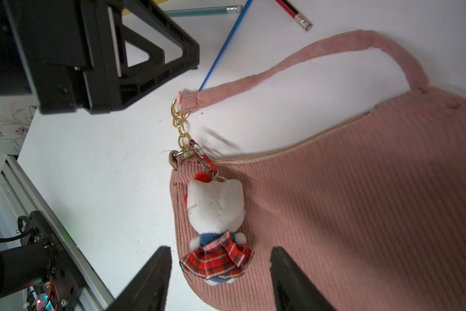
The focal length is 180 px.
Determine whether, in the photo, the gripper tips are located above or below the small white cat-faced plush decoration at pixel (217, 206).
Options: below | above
below
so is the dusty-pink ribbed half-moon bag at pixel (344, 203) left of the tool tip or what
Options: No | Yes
No
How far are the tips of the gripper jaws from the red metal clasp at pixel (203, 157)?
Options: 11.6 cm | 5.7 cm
11.6 cm
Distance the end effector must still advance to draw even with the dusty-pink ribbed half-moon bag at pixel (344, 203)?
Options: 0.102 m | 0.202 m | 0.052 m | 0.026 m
0.052 m
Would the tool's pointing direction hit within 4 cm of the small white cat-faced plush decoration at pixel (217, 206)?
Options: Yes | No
Yes
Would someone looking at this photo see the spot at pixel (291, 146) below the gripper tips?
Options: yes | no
no
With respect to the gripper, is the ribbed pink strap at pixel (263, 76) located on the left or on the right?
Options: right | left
right
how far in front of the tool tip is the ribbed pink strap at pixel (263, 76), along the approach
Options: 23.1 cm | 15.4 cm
15.4 cm
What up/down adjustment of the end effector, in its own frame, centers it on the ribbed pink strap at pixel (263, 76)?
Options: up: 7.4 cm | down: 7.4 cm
up: 7.4 cm
